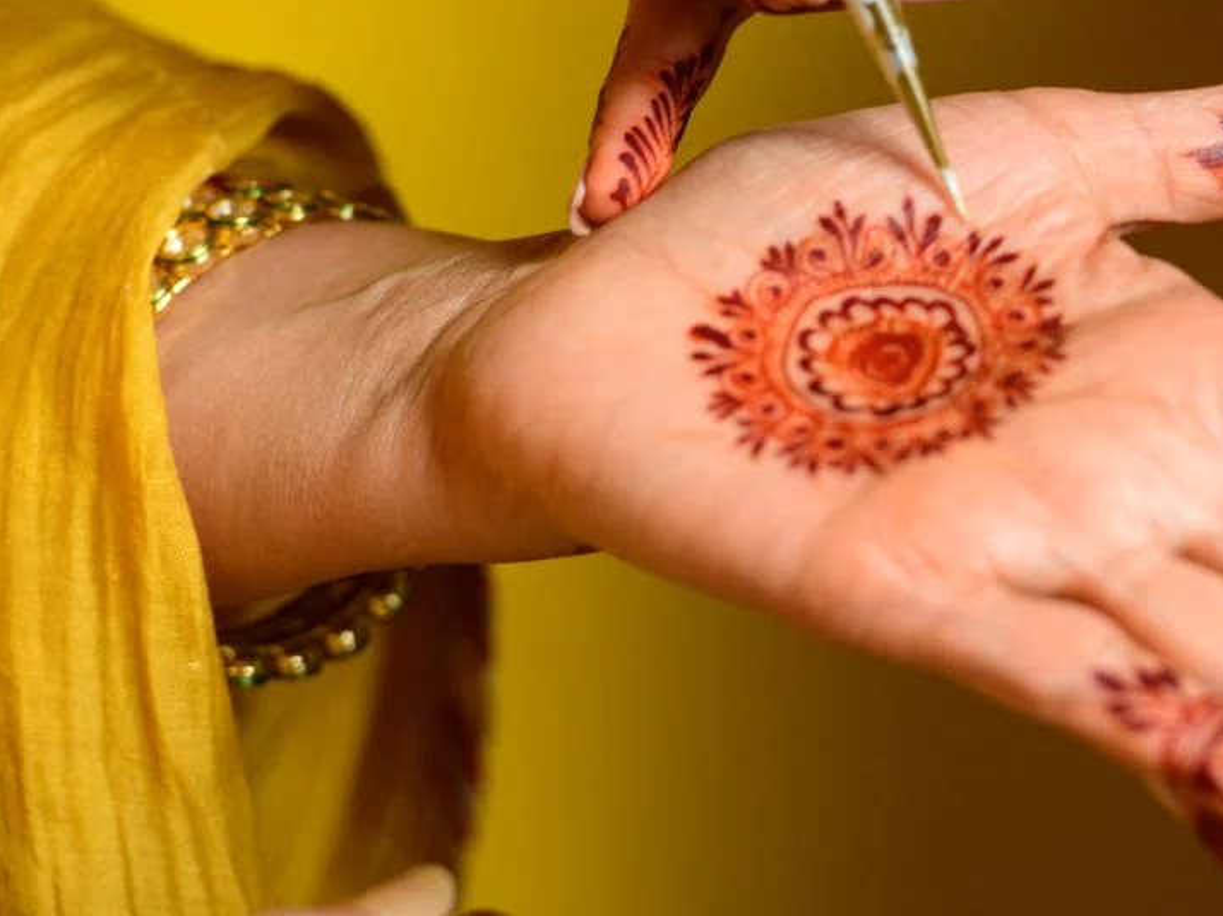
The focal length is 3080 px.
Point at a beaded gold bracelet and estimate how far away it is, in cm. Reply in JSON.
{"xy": [334, 601], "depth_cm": 39.0}
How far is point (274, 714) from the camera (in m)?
0.393
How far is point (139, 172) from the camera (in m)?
0.368
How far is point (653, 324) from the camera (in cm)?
33.2
